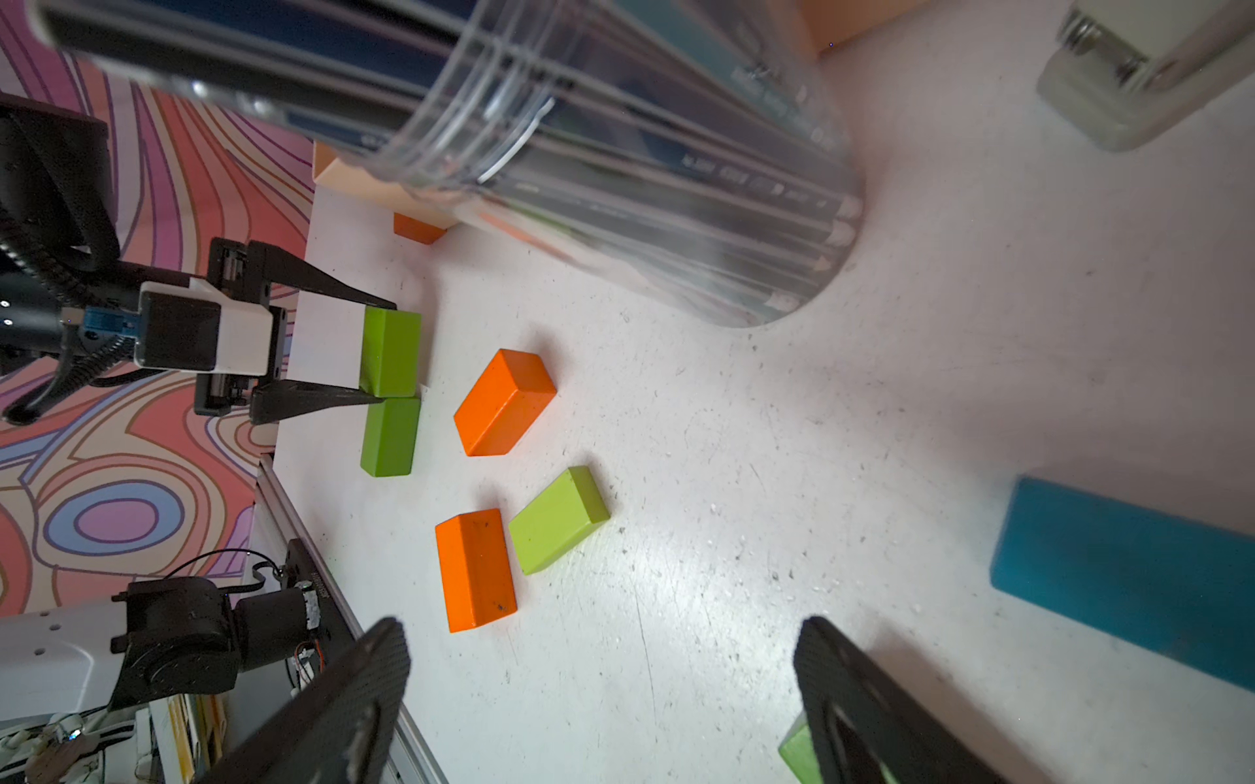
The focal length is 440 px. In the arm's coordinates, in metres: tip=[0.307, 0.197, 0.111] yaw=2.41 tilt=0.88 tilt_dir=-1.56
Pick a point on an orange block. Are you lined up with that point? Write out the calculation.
Orange block: at (512, 393)
Spot straight below the gripper: (771, 561)
Offset right in the picture: about -0.126 m
Offset up in the picture: about 0.068 m
Picture right, in the arm's axes = (cos(yaw), sin(yaw)) = (cos(2.41), sin(2.41)) = (-0.744, 0.668)
Picture up, in the arm's axes = (-sin(yaw), cos(yaw)) = (-0.668, -0.744)
Move = offset right * picture right + offset up * picture up = -0.126 * (-0.744, 0.668) + 0.068 * (-0.668, -0.744) = (0.048, -0.135) m
Target = tip + move = (0.307, 0.197) + (0.048, -0.135) = (0.355, 0.062) m
Length of the move = sqrt(0.048^2 + (-0.135)^2) = 0.143 m
Lined up (within 0.02 m)? 0.143 >= 0.02, so no
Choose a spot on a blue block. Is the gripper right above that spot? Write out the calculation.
Blue block: at (1100, 551)
Spot straight below the gripper: (771, 561)
Offset right in the picture: about 0.087 m
Offset up in the picture: about 0.017 m
Picture right, in the arm's axes = (cos(yaw), sin(yaw)) = (cos(2.41), sin(2.41)) = (-0.744, 0.668)
Picture up, in the arm's axes = (-sin(yaw), cos(yaw)) = (-0.668, -0.744)
Move = offset right * picture right + offset up * picture up = 0.087 * (-0.744, 0.668) + 0.017 * (-0.668, -0.744) = (-0.076, 0.045) m
Target = tip + move = (0.307, 0.197) + (-0.076, 0.045) = (0.231, 0.242) m
Length of the move = sqrt((-0.076)^2 + 0.045^2) = 0.088 m
Lined up (within 0.02 m)? 0.088 >= 0.02, so no
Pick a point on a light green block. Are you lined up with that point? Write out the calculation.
Light green block: at (564, 515)
Spot straight below the gripper: (771, 561)
Offset right in the picture: about -0.101 m
Offset up in the picture: about 0.010 m
Picture right, in the arm's axes = (cos(yaw), sin(yaw)) = (cos(2.41), sin(2.41)) = (-0.744, 0.668)
Picture up, in the arm's axes = (-sin(yaw), cos(yaw)) = (-0.668, -0.744)
Move = offset right * picture right + offset up * picture up = -0.101 * (-0.744, 0.668) + 0.010 * (-0.668, -0.744) = (0.068, -0.075) m
Target = tip + move = (0.307, 0.197) + (0.068, -0.075) = (0.375, 0.122) m
Length of the move = sqrt(0.068^2 + (-0.075)^2) = 0.101 m
Lined up (within 0.02 m)? 0.101 >= 0.02, so no
